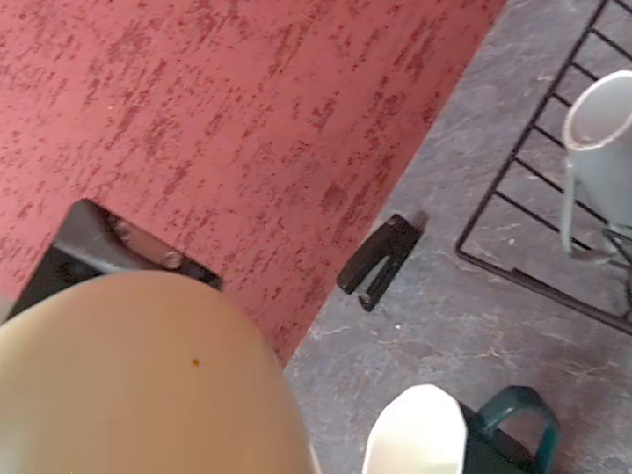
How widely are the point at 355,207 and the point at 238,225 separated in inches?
6.49

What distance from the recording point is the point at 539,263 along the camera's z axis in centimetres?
50.4

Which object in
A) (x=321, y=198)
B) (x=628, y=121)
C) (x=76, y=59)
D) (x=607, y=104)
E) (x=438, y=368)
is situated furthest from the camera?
(x=321, y=198)

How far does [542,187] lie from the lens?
54.4cm

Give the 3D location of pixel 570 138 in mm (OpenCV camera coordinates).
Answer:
(153, -54, 355)

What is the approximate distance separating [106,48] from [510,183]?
451 millimetres

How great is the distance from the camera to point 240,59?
716 millimetres

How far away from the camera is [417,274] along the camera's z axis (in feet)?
2.071

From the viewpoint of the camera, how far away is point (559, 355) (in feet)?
1.454

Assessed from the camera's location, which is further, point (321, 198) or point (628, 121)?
point (321, 198)

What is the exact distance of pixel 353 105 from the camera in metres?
0.783

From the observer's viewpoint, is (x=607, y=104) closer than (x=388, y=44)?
Yes

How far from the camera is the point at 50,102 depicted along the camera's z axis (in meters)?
0.650

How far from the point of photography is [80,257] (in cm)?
20.9

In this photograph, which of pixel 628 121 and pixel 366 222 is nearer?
pixel 628 121

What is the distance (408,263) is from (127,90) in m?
0.364

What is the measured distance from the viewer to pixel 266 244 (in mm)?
777

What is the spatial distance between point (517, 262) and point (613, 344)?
0.126m

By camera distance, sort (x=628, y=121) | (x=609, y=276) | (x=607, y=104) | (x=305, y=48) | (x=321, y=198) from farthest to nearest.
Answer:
(x=321, y=198) > (x=305, y=48) > (x=609, y=276) > (x=607, y=104) > (x=628, y=121)

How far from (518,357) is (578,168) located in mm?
176

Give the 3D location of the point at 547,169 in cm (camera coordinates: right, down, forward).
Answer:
(21.5, -5.8, 55.0)

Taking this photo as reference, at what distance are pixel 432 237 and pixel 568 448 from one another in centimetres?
28.1

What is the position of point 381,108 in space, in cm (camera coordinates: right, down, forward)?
(8.9, -15.9, 79.9)
